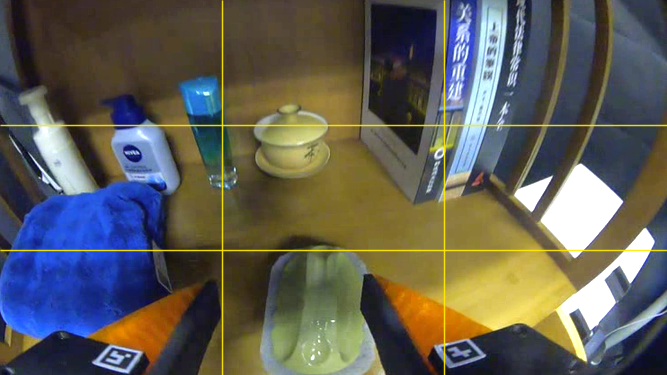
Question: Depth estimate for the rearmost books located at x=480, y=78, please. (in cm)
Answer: about 21.2 centimetres

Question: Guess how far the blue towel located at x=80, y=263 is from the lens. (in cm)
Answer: about 15.4 centimetres

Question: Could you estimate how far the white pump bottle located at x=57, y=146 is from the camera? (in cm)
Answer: about 20.8 centimetres

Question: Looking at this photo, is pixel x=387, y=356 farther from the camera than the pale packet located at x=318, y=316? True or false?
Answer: false

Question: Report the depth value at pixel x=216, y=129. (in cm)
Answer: about 27.1 centimetres

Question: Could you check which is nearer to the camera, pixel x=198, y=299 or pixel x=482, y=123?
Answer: pixel x=198, y=299

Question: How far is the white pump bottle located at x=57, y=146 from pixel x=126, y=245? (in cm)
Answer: about 17.7 centimetres

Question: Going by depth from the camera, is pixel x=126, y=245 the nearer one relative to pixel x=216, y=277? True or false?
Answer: true

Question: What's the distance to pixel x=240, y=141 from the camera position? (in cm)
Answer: about 36.8 centimetres

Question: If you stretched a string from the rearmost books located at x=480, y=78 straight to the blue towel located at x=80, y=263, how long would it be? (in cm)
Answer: about 36.4 centimetres

